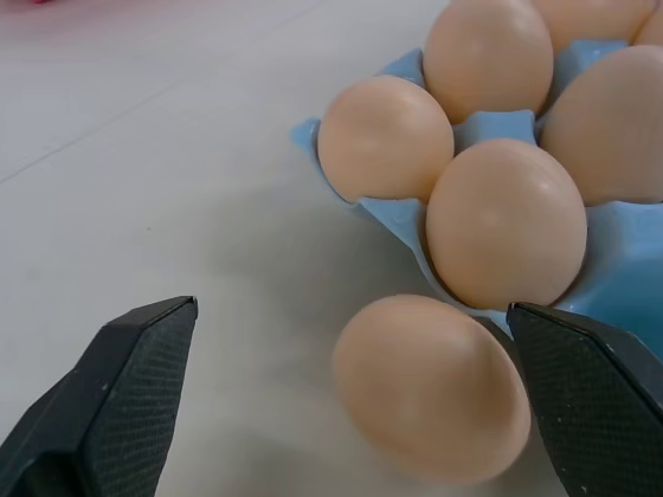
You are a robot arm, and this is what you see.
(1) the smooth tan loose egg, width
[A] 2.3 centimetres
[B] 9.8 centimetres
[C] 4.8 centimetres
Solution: C
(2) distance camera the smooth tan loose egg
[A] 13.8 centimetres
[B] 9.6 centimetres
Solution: B
